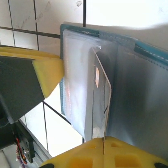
(1) How far does the surface at (139, 38) lie from the point of view of this shot? Use centimeters. A rough figure will do. Digits only.
Solution: 10
(2) Which is closer to the camera if you compare the surface at (116, 5) and the surface at (91, 82)?
Solution: surface at (116, 5)
(3) The surface at (48, 61) is how far from the surface at (106, 19)? Use centimeters. A rough figure will do. Digits only.
Solution: 6
(4) Say the depth of the surface at (48, 61). Use centimeters. A rough figure will do. Digits only.
Solution: 15
